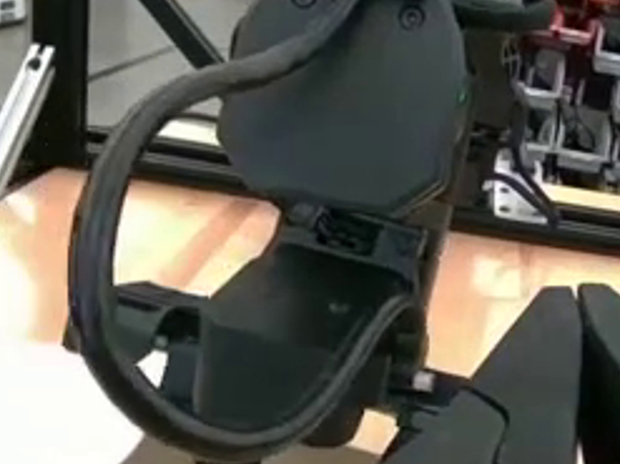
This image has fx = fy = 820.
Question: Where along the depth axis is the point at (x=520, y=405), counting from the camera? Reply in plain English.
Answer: From the lens, the point at (x=520, y=405) is about 2.7 inches away.

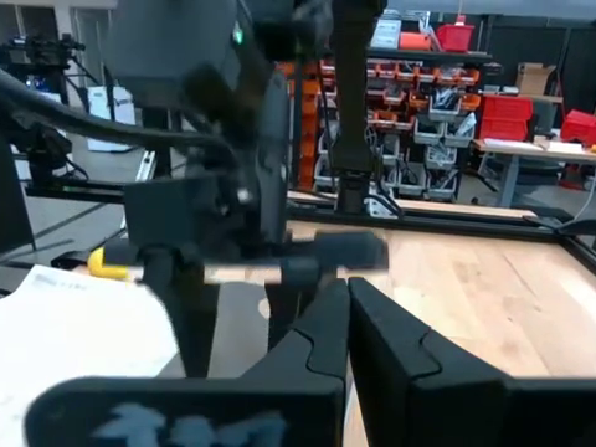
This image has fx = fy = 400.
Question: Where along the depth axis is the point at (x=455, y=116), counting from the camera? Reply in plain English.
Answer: From the lens, the point at (x=455, y=116) is about 81.8 inches away.

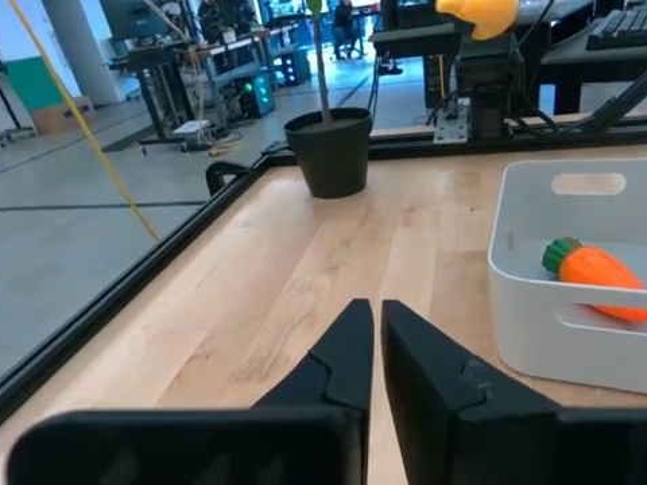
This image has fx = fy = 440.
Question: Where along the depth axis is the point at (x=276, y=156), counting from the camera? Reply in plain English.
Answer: From the lens, the point at (x=276, y=156) is about 29.3 inches away.

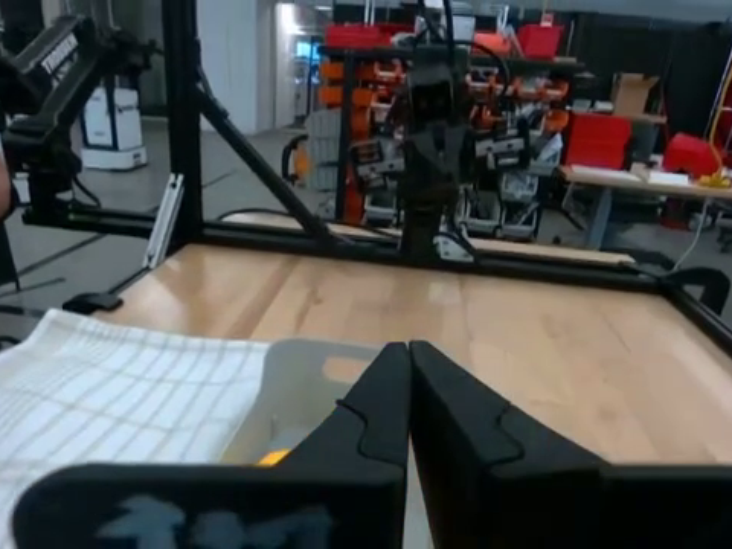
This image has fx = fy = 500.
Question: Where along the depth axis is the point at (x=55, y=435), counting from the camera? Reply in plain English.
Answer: From the lens, the point at (x=55, y=435) is about 13.1 inches away.

